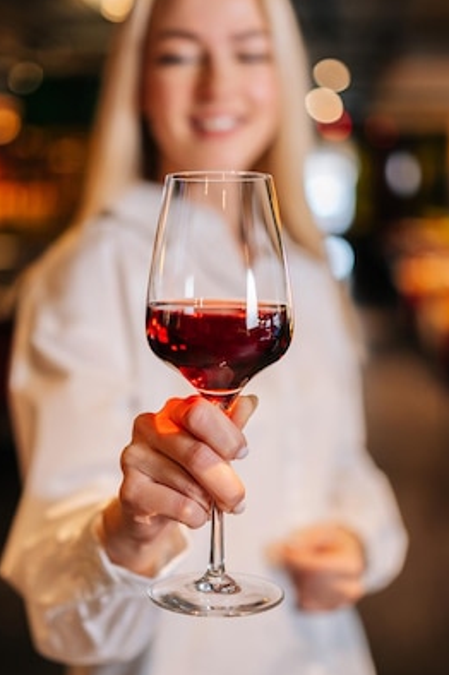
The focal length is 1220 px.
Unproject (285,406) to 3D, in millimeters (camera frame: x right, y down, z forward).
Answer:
(70, 80, 1401)

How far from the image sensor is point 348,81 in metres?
15.4

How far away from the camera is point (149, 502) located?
784mm

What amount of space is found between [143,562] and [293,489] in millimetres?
428

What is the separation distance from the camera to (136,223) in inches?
52.4

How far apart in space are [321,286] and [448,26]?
1038 centimetres

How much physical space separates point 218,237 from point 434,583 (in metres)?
4.73

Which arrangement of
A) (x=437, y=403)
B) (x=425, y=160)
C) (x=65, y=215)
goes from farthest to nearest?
(x=425, y=160)
(x=65, y=215)
(x=437, y=403)

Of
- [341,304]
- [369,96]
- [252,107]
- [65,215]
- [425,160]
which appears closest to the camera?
[252,107]

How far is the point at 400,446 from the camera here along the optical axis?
27.2ft

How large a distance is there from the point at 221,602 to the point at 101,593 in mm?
324

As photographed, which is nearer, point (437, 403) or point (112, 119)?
point (112, 119)

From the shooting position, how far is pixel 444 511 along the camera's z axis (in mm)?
6482

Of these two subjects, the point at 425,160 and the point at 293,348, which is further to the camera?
the point at 425,160

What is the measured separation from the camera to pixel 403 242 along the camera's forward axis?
19.0 m

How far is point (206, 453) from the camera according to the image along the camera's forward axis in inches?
28.9

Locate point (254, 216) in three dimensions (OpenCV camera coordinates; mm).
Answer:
(19, -76, 769)

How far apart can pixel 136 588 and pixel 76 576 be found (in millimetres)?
70

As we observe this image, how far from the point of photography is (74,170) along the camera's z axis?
17173 millimetres

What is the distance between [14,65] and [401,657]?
39.6 feet

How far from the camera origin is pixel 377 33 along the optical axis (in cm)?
1194

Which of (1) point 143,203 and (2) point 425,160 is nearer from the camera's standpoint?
(1) point 143,203

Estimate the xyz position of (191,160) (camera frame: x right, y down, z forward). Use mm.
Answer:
(-34, -183, 1255)
